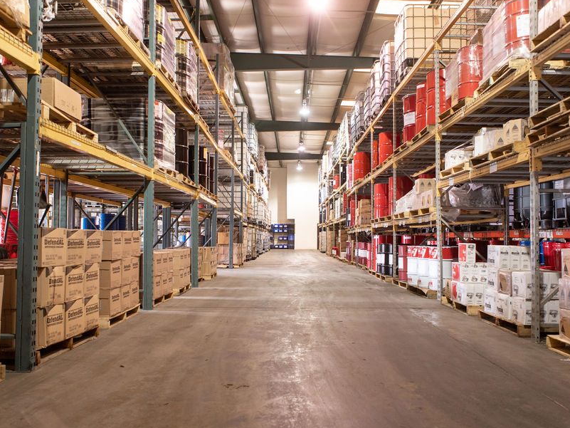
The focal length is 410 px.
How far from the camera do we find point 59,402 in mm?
2617

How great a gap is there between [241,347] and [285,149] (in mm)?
27693

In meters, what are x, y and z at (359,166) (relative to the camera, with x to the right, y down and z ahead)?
(2.31, -1.48, 12.95)

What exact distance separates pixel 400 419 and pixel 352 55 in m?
14.6

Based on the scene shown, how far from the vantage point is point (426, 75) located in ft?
26.5

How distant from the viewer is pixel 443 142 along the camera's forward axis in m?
7.97

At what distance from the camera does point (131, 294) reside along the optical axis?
542 centimetres

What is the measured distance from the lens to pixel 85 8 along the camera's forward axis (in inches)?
175

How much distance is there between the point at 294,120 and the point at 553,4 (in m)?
20.2

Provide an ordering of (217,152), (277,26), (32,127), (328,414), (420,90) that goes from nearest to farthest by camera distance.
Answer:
(328,414), (32,127), (420,90), (217,152), (277,26)

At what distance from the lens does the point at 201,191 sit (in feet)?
28.8

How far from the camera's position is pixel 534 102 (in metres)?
4.22

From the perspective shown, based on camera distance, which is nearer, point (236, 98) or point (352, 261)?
point (352, 261)

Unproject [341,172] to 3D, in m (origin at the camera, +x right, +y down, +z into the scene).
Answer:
(2.31, -1.68, 16.98)

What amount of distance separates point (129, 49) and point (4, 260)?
2800 millimetres

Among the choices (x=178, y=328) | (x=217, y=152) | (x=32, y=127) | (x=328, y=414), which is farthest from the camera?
(x=217, y=152)

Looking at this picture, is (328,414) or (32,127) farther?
(32,127)

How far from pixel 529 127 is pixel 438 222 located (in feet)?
8.51

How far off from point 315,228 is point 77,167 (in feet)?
92.0

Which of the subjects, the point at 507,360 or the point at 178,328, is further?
the point at 178,328

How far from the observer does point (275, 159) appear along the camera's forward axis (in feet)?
101

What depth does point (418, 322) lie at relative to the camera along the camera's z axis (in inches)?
200

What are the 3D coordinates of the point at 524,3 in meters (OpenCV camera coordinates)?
(2.66, -2.33, 4.66)
